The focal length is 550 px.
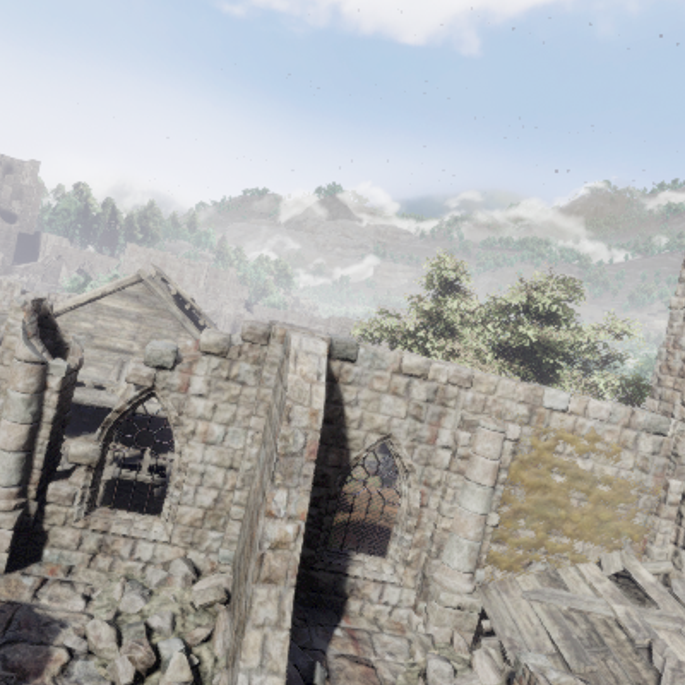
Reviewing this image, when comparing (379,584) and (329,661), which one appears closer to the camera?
(329,661)

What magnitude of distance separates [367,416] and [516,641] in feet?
17.3

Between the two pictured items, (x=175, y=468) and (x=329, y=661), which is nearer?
(x=329, y=661)

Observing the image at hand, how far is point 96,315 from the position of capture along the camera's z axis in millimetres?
18776

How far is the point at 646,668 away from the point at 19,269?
81.8m

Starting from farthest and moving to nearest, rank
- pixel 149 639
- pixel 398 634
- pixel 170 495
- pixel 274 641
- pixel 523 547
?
pixel 523 547 > pixel 398 634 > pixel 170 495 > pixel 149 639 > pixel 274 641

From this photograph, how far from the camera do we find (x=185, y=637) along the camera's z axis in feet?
32.1

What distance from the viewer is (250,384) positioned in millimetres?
11874

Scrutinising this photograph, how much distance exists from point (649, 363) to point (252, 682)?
64.7 metres

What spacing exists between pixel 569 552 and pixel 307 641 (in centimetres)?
662

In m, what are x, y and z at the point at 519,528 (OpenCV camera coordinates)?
(3.98, 4.27, 13.69)

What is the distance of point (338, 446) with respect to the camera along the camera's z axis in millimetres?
12495

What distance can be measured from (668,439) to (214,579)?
10995mm

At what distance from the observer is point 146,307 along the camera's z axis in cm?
1923

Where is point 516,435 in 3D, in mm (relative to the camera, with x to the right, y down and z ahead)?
(3780, 2060, 13107)

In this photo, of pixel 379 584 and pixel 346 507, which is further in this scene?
pixel 346 507

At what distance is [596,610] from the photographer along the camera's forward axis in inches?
499

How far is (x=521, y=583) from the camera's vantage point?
1363 centimetres

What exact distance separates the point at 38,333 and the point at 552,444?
11732 mm

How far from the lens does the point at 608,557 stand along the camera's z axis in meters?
14.2

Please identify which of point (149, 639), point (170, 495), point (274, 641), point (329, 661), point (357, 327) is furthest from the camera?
point (357, 327)

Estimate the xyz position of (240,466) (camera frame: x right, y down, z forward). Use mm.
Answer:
(-2278, 2677, 11858)

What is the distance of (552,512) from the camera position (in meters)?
13.8
